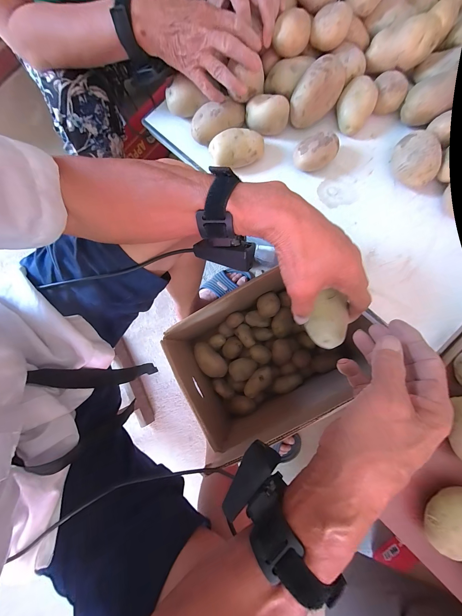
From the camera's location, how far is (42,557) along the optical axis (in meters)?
0.284

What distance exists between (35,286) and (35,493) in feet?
0.860

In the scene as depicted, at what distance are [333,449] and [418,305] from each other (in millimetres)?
247

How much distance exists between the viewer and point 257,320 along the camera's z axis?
67.5 centimetres

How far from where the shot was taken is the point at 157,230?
0.829 ft

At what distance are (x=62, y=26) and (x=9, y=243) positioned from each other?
351 millimetres

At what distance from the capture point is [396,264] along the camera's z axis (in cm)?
33.8

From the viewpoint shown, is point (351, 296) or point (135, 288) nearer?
point (351, 296)

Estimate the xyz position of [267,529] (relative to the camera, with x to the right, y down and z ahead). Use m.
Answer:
(0.028, 0.173, 0.185)

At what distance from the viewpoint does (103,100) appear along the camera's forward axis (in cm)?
41.2

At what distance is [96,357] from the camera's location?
0.349 meters

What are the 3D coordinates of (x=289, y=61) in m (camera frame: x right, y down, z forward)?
(0.084, -0.359, 0.356)

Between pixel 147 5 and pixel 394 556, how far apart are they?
3.653ft

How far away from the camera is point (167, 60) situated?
33.6cm

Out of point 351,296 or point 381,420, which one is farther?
point 351,296

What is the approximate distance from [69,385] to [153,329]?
0.449 meters

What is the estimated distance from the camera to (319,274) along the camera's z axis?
0.774 ft

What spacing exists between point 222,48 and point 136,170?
0.223m

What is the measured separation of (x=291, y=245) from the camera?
22.5 centimetres

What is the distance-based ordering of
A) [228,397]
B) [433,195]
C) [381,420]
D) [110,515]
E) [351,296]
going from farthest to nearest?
1. [228,397]
2. [433,195]
3. [110,515]
4. [351,296]
5. [381,420]

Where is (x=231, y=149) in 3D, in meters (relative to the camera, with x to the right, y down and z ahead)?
(0.000, -0.234, 0.359)

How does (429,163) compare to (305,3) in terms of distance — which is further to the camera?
(305,3)

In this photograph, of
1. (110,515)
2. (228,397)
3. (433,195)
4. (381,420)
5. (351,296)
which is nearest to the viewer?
(381,420)
